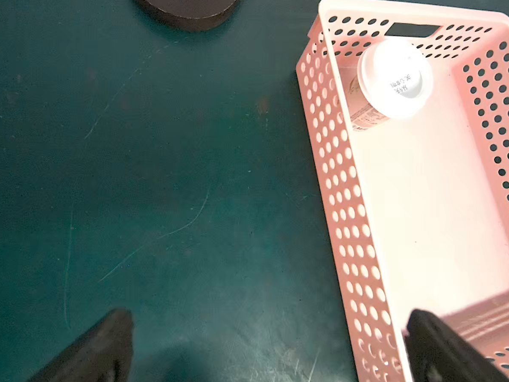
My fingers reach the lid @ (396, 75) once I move 0.115 metres right, 0.038 metres up and 0.206 metres forward.
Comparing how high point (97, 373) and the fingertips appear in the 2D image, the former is lower.
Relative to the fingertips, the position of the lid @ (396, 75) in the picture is higher.
